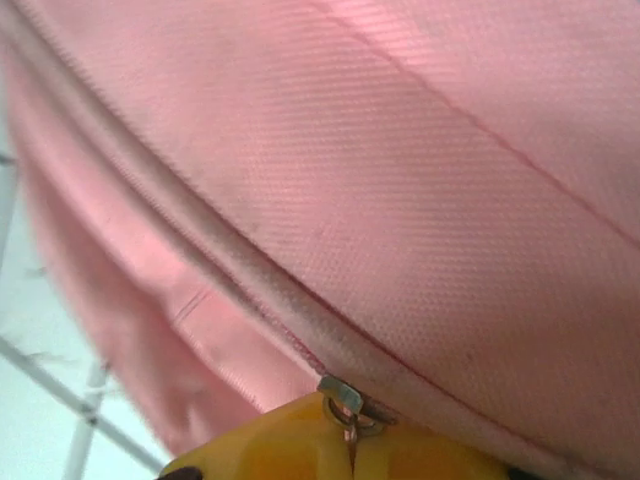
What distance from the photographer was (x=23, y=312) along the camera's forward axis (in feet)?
0.889

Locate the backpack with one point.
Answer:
(439, 184)

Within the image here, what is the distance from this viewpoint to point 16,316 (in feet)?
0.901

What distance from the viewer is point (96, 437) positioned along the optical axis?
0.247 metres

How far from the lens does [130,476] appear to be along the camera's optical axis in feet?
0.775

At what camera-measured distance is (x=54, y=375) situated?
261 millimetres

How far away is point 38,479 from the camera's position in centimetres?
27.0

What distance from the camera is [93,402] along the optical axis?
0.810ft

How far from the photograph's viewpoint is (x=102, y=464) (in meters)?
0.246

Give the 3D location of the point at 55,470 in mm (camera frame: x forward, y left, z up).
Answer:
(263, 141, -124)
